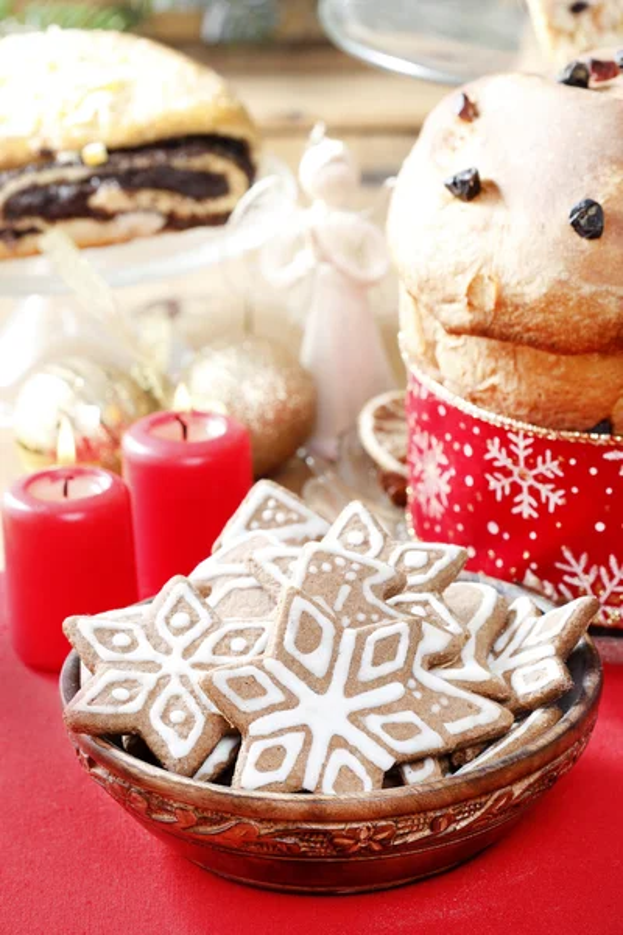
far object the red pillar candle near [183, 488] vs the angel figurine - The angel figurine.
the bowl of cookies near [327, 702] distance from viewpoint - 59.9 centimeters.
the gold bauble near [81, 409] camera distance - 85.4 centimeters.
depth of point [390, 666] - 61.0 centimeters.
